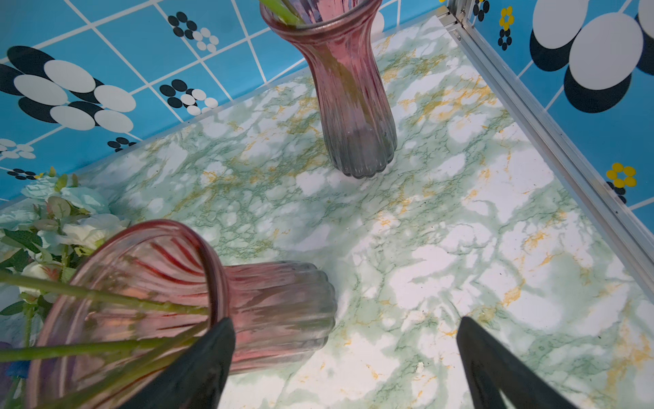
From the fingertips, the distance to the vase at pixel column 332, row 41 comes to 17.8 cm.
